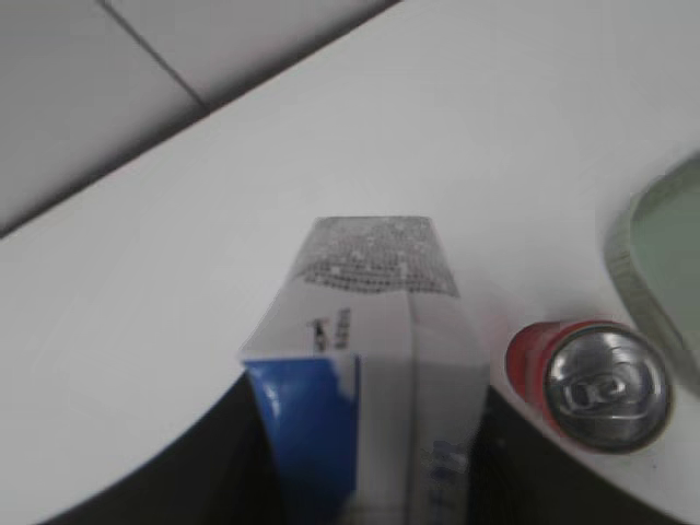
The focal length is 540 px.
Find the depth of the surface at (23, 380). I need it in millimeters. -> 439 mm
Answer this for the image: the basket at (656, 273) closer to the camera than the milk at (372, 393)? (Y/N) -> N
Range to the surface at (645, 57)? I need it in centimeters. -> 39 cm
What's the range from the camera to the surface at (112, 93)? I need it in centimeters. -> 38 cm
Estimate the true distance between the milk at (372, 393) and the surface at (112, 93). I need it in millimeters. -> 377 mm
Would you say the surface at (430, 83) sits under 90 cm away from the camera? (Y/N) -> Y
